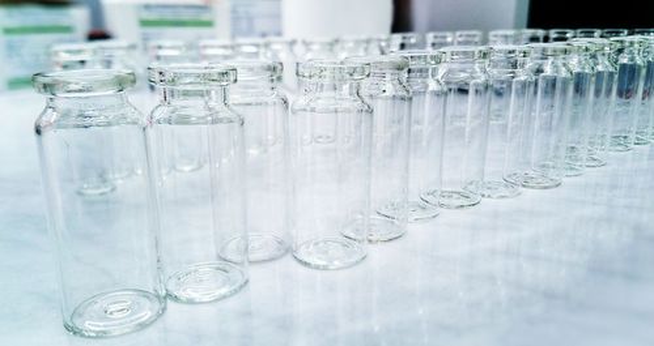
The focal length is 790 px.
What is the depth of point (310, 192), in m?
0.23
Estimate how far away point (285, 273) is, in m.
0.18
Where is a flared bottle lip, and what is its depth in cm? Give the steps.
Position in the image: (83, 81)
Endpoints: (33, 84), (135, 80)
Size in the image = sqrt((135 - 33)^2 + (84 - 80)^2) = 102 px
Physical size: about 2.0 cm
Depth = focal length * physical size / size in the image = 790 * 2.0 / 102 = 15.5 cm
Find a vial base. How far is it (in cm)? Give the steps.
Position in the image: (115, 314)
Endpoints: (64, 325), (165, 302)
Size in the image = sqrt((165 - 64)^2 + (325 - 302)^2) = 104 px
Physical size: about 2.2 cm
Depth = focal length * physical size / size in the image = 790 * 2.2 / 104 = 16.7 cm
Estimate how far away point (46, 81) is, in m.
0.15
